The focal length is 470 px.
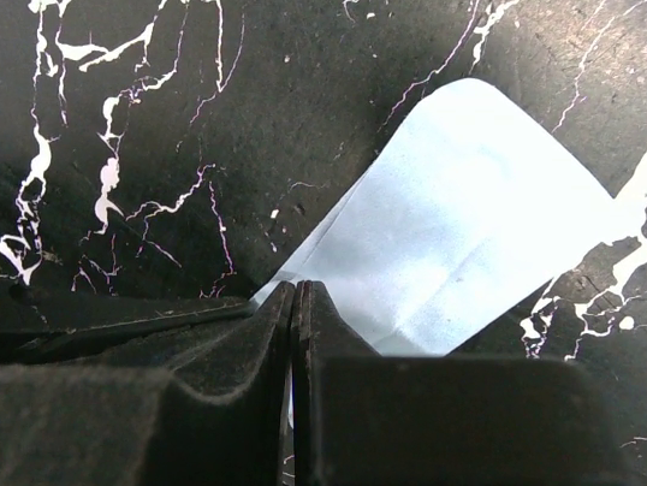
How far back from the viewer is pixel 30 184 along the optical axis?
200 mm

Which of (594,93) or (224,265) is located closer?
(594,93)

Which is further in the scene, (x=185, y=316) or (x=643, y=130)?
(x=185, y=316)

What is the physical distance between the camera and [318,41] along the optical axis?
0.15 meters

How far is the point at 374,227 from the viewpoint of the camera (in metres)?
0.16

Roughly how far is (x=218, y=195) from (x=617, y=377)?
0.15 metres

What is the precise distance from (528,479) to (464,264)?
131 millimetres

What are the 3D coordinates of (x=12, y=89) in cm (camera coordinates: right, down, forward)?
(-12.4, -6.1, 18.6)

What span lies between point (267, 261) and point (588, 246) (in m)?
0.11

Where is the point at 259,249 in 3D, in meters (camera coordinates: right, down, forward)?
(-0.024, 0.002, 0.177)

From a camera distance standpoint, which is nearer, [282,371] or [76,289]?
[282,371]

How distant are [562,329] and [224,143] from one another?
0.13 m

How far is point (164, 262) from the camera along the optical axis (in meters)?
0.19

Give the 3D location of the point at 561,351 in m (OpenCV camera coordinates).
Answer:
(0.079, 0.036, 0.157)

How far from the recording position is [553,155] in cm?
13.7

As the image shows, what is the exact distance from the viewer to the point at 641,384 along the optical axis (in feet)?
0.50

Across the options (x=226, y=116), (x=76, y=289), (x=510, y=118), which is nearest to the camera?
(x=510, y=118)

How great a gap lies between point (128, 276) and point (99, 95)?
0.07 metres

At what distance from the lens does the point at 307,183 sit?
163 millimetres

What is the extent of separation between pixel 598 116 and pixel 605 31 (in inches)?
0.86

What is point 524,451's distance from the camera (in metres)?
0.03

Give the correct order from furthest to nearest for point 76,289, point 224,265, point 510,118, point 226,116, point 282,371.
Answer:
1. point 76,289
2. point 224,265
3. point 226,116
4. point 510,118
5. point 282,371

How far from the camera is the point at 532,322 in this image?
156mm
